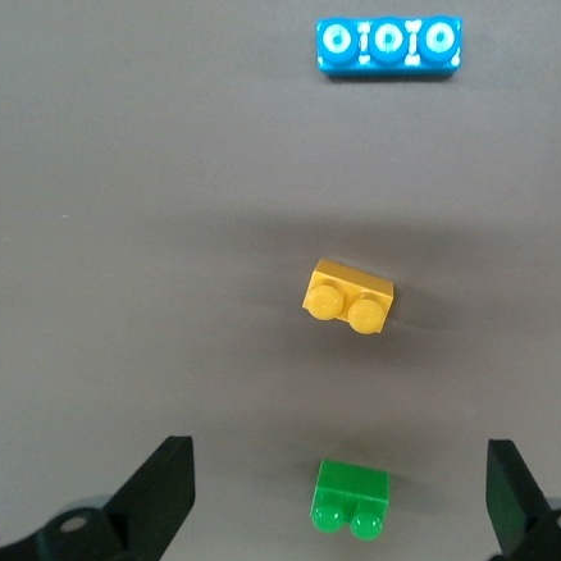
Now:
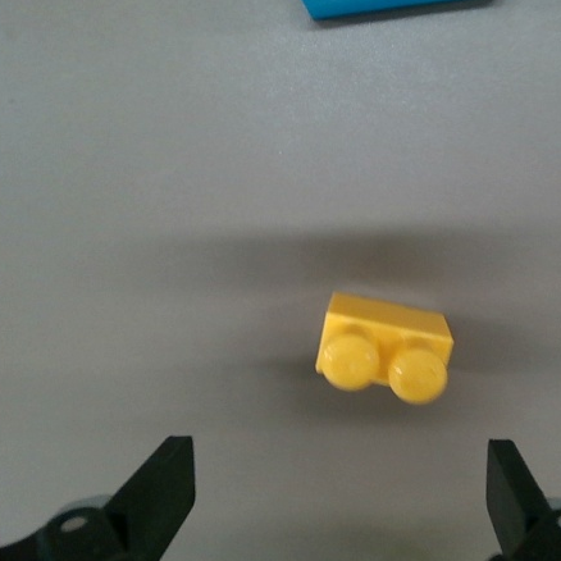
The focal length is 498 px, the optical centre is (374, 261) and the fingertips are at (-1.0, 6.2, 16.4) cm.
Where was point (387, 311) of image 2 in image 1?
[354, 275]
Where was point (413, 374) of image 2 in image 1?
[362, 315]
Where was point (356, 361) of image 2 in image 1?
[328, 303]
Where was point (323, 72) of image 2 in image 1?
[330, 111]
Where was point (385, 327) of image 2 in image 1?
[351, 284]
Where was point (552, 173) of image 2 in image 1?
[478, 192]
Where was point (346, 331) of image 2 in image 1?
[325, 283]
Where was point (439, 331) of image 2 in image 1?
[387, 291]
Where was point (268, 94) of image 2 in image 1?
[291, 121]
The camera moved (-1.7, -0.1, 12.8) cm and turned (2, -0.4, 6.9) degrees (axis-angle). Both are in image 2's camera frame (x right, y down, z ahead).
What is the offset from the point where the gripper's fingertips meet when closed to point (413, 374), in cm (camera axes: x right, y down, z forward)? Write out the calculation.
Match in image 1: (362, 315)
Lens distortion: small
With the camera's turn undone = (362, 315) rotated by (-2, 0.4, -6.9) degrees = (373, 333)
Shift in y = 333 - 374 = -41 px
Pixels from centre = 333 - 261 = 72 px
Depth = (focal length × move down - pixels from centre × move ahead) / shift = (498 × (-0.1) - 72 × 12.8) / (-41) = (-49.8 - 921.6) / (-41) = -971.4 / (-41) = 23.7 cm
Right of the camera = (x - centre x) × depth / focal length = (413 - 374) × 23.7 / 498 = 1.9 cm
Down from the camera = (y - centre y) × depth / focal length = (374 - 261) × 23.7 / 498 = 5.4 cm
From the fingertips = (right, down, depth) - fingertips = (1.9, 5.4, 23.7) - (-1.0, 6.2, 16.4) = (2.9, -0.8, 7.3) cm
If I closed now, would that point be between the fingertips? no
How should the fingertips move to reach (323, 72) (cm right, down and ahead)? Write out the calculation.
Match in image 1: (330, 111)
Lens distortion: small
With the camera's turn undone = (330, 111) rotated by (-2, 0.4, -6.9) degrees = (317, 136)
Shift in y = 136 - 72 = 64 px
Pixels from centre = 136 - 261 = -125 px
Depth = (focal length × move down - pixels from centre × move ahead) / shift = (498 × (-0.1) - (-125) × 12.8) / 64 = (-49.8 - (-1600)) / 64 = 1550.2 / 64 = 24.2 cm
Right of the camera = (x - centre x) × depth / focal length = (323 - 374) × 24.2 / 498 = -2.5 cm
Down from the camera = (y - centre y) × depth / focal length = (72 - 261) × 24.2 / 498 = -9.2 cm
From the fingertips = (right, down, depth) - fingertips = (-2.5, -9.2, 24.2) - (-1.0, 6.2, 16.4) = (-1.5, -15.4, 7.8) cm
If I closed now, would that point be between the fingertips? no
